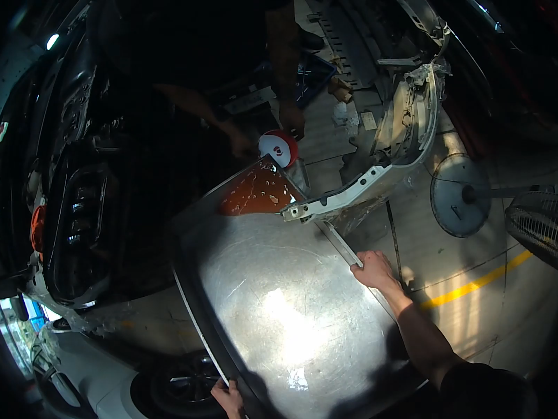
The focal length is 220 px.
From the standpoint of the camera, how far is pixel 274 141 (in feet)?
2.620

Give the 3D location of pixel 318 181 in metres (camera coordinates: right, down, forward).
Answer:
(0.205, -0.148, 1.110)

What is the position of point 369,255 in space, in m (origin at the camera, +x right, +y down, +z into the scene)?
(0.197, 0.103, 0.436)

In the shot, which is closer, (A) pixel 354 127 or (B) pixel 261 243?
(B) pixel 261 243

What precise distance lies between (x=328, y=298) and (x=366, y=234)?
1.807 ft

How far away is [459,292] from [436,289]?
7.07 inches

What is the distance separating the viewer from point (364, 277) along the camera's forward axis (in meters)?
0.422

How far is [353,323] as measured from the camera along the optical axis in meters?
0.487

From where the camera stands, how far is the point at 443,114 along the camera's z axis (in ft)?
2.798

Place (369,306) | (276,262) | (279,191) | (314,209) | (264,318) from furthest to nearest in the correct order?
1. (279,191)
2. (276,262)
3. (264,318)
4. (369,306)
5. (314,209)

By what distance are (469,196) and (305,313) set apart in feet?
3.262

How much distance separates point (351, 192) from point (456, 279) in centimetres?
107.7

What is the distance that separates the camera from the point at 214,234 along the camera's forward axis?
72.2 centimetres

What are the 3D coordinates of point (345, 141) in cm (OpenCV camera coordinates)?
(33.9, -35.2, 103.5)

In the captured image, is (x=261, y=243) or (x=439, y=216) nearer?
(x=261, y=243)

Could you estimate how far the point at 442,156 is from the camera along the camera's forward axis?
0.892 meters

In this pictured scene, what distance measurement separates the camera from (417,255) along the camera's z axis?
0.955 meters

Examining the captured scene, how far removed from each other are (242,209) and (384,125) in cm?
63.7

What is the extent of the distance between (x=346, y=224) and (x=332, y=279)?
162mm

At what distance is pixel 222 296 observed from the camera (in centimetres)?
61.6

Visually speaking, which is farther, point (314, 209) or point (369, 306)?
point (369, 306)

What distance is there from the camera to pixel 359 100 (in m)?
0.987

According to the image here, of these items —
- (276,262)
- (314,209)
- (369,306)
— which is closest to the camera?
(314,209)
